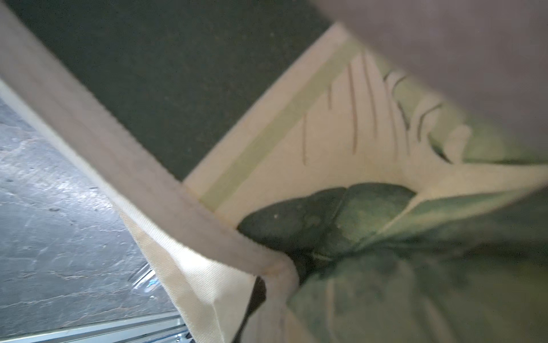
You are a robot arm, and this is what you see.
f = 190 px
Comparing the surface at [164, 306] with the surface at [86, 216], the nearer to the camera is the surface at [86, 216].
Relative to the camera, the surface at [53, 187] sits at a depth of 154 millimetres.
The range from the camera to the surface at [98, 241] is 201 millimetres.
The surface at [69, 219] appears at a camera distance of 172 millimetres.
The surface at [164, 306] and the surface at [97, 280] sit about 161 millimetres from each other.
